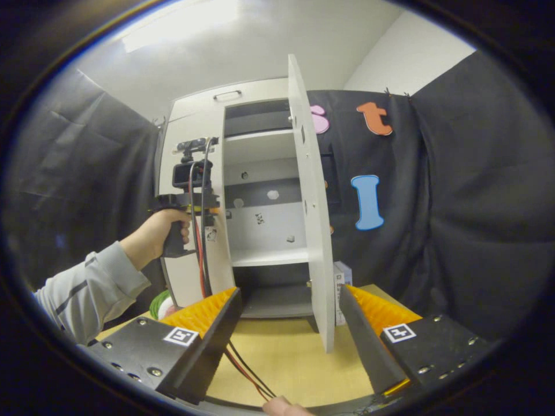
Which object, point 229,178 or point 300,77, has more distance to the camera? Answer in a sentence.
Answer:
Between point 229,178 and point 300,77, the one lying at greater depth is point 229,178.
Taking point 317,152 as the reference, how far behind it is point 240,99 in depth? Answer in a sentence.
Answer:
Point 240,99 sits deeper in the scene than point 317,152, by 29.6 centimetres.
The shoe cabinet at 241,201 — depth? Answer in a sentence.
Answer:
Along the camera's viewing axis, the shoe cabinet at 241,201 is 84.7 centimetres out.
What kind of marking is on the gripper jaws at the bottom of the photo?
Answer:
Each jaw has a square black and white marker on it.
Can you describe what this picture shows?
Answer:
A fisheye view shows a hand holding a device beside a white cabinet with an open door, with gripper jaws in the foreground and black curtains around the area.
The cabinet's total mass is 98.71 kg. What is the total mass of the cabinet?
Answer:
The cabinet's total mass is 98.71 kg.
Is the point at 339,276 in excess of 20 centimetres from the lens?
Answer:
yep
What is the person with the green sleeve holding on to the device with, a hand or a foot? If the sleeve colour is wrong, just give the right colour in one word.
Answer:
Grey
